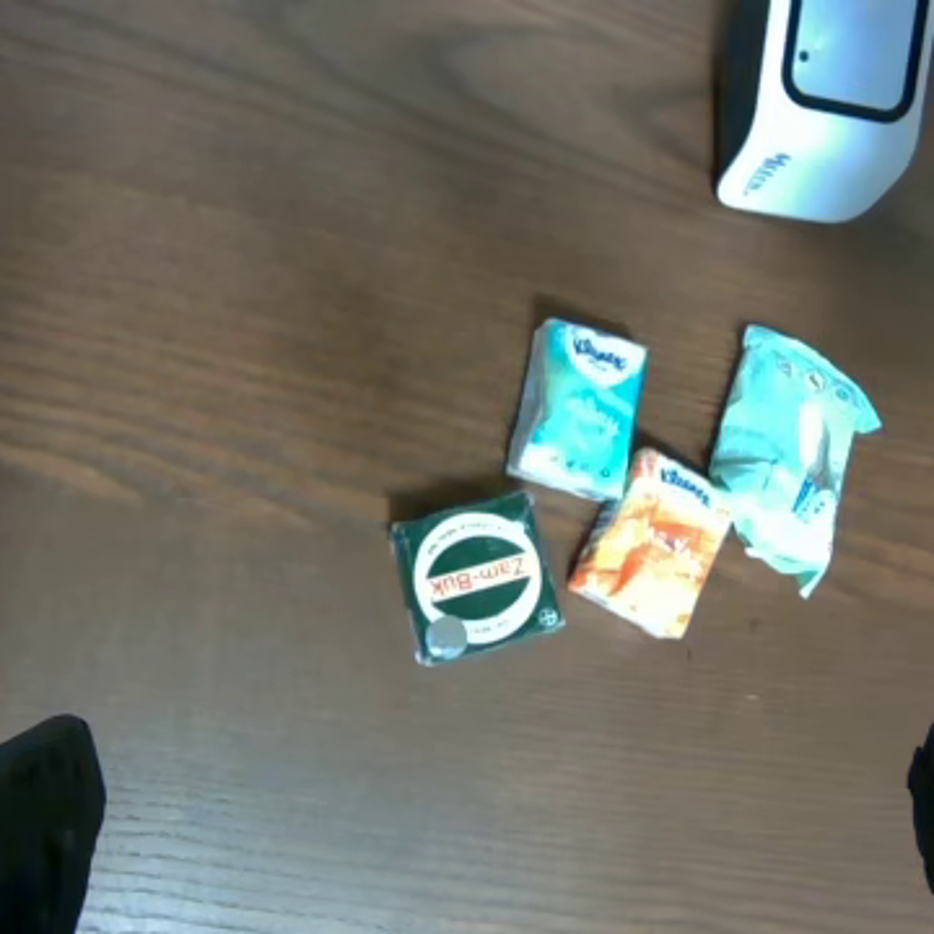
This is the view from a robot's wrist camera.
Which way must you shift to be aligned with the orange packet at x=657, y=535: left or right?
Right.

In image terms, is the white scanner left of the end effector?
No.

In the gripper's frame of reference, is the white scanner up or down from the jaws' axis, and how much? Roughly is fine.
7 cm up.

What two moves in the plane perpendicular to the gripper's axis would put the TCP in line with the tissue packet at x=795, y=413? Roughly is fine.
14 cm right and 8 cm down.

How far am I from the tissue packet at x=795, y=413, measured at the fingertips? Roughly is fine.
34 cm.

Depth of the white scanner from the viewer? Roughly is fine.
40 cm.

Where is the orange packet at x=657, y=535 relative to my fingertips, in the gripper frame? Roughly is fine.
7 cm right, 12 cm down and 25 cm forward.

